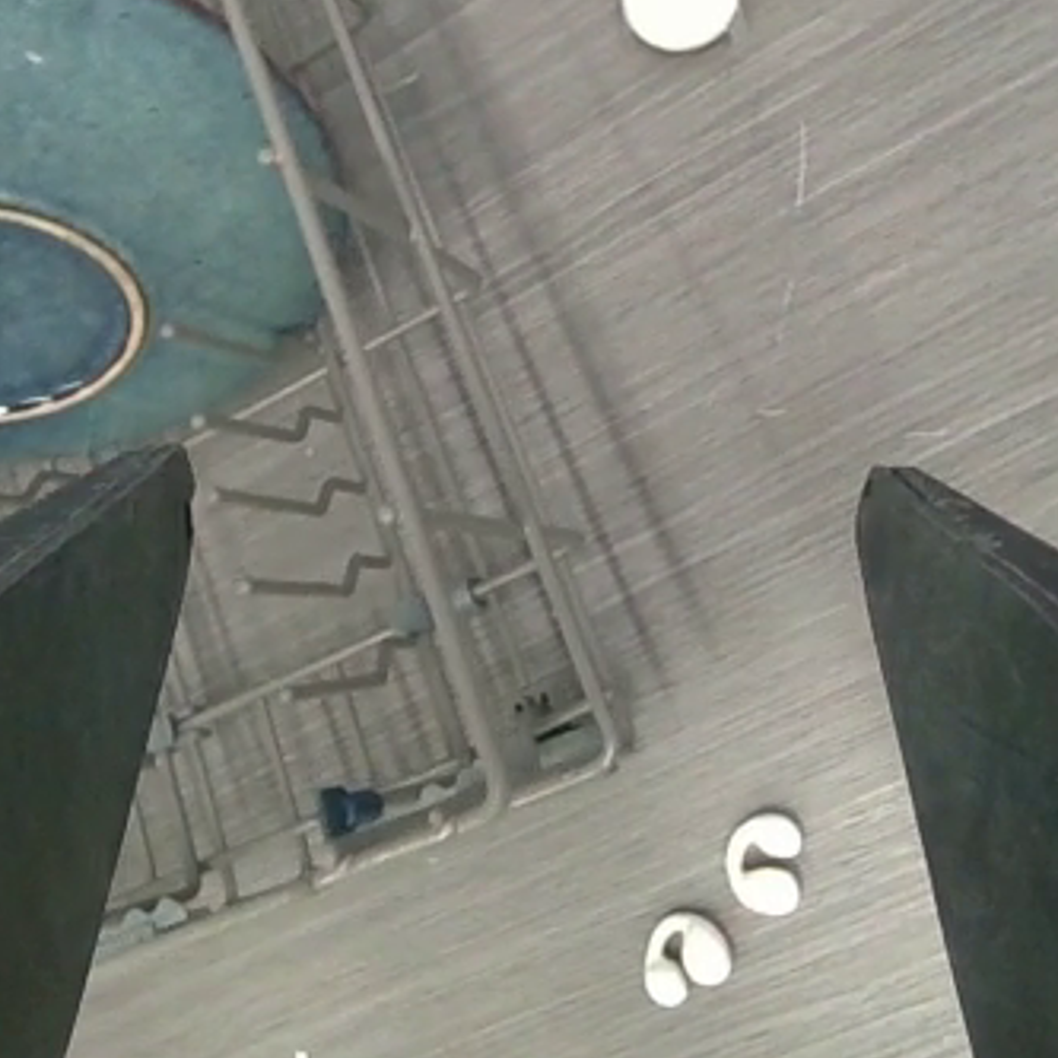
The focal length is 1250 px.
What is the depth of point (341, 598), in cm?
43.2
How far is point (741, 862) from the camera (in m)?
0.371
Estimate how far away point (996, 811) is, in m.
0.105
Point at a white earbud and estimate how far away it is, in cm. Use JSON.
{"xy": [767, 888], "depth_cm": 36.2}
